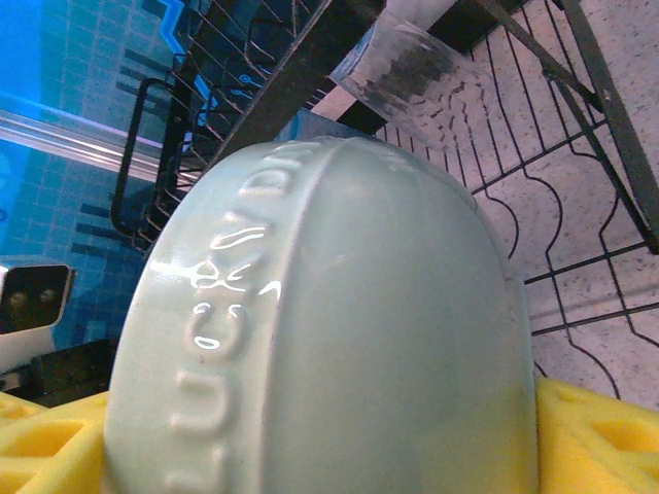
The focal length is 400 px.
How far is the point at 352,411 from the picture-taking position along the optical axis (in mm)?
57

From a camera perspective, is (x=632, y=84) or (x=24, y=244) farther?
(x=24, y=244)

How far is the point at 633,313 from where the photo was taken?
0.775ft

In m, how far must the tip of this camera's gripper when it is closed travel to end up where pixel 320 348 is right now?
0.040

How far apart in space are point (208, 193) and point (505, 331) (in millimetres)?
61

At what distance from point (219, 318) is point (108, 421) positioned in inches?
1.03

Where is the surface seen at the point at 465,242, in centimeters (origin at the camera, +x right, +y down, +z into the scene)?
(2.5, -0.2, 7.4)

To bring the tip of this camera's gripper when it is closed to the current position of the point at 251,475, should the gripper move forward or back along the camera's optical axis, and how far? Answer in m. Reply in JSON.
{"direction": "back", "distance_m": 0.037}

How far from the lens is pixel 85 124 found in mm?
783

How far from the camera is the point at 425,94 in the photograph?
340mm

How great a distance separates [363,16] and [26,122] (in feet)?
2.918

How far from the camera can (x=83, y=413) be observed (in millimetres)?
70

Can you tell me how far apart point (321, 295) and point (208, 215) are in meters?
0.027

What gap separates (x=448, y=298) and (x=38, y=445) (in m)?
0.072

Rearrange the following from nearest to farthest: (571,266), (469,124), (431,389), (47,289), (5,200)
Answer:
(431,389), (47,289), (571,266), (469,124), (5,200)

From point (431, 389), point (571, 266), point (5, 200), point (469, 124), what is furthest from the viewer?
point (5, 200)

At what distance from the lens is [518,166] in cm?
32.2

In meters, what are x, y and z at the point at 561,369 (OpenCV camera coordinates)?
(0.152, 0.078, 0.262)

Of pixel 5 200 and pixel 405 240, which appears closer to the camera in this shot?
pixel 405 240

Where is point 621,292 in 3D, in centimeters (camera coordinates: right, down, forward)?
(17.8, 2.5, 24.4)

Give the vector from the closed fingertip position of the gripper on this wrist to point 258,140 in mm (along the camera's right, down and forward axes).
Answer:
(-35, -86, 94)

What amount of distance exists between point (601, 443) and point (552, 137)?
29.8cm

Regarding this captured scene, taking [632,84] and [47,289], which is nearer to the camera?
[47,289]

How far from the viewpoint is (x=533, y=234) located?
29.9 centimetres

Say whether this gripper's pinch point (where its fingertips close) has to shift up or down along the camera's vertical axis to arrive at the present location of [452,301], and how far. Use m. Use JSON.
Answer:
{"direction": "up", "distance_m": 0.026}

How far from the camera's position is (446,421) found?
6.1 centimetres

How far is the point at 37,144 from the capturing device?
788mm
